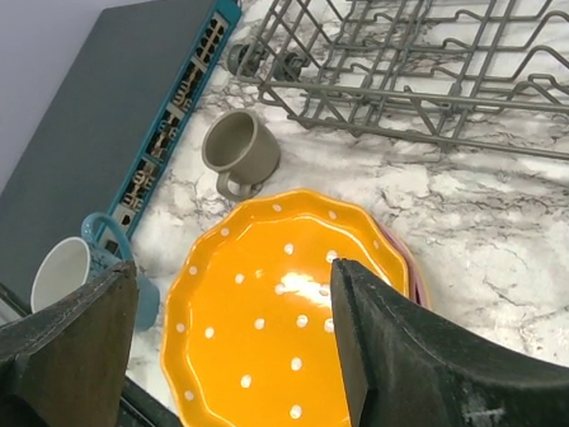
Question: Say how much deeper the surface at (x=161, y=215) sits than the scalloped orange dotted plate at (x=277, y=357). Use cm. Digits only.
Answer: 21.0

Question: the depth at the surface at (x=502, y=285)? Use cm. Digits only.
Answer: 34.0

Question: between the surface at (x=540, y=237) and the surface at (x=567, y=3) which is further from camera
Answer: surface at (x=567, y=3)

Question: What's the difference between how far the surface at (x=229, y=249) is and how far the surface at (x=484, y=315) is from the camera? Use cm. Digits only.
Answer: 6.7

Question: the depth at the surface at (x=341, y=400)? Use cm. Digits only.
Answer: 32.2

